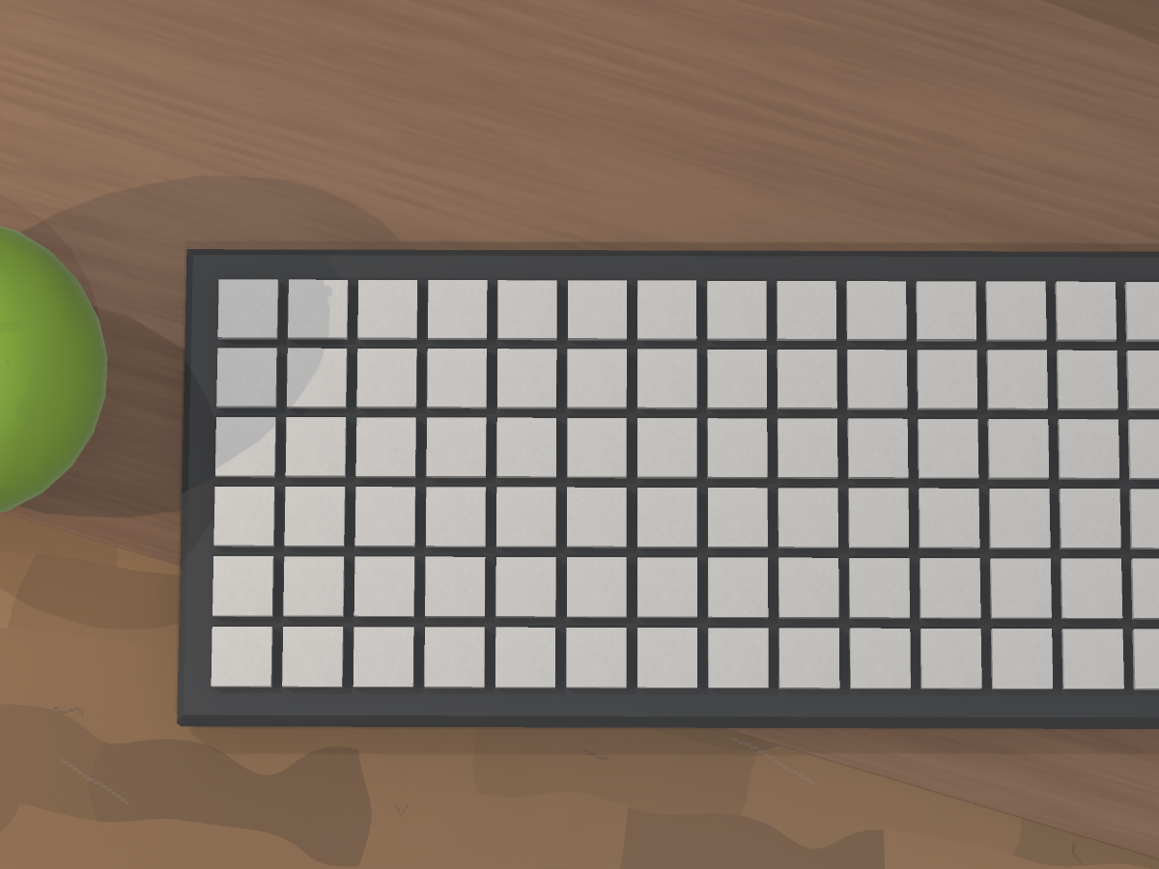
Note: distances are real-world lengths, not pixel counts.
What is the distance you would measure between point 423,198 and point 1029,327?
0.561ft

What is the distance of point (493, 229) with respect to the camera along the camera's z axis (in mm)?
1032

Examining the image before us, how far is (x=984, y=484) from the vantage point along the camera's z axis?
100.5 cm

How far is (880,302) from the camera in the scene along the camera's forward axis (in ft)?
3.316

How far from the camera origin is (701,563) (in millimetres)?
1002

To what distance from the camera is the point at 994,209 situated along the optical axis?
3.387 ft

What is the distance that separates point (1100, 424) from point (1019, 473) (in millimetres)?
26

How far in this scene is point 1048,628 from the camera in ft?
3.277

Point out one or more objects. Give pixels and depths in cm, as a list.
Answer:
- keyboard [670,489]: 100.2 cm

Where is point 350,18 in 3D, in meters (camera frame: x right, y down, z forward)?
(-0.064, -0.117, 1.042)

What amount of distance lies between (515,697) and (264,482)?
90 millimetres

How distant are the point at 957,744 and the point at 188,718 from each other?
0.208 meters

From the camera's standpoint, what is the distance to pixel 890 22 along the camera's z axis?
40.99 inches

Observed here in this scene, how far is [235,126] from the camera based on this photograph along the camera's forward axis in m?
1.037

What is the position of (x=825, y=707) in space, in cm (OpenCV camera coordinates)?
(6.6, 7.3, 99.5)
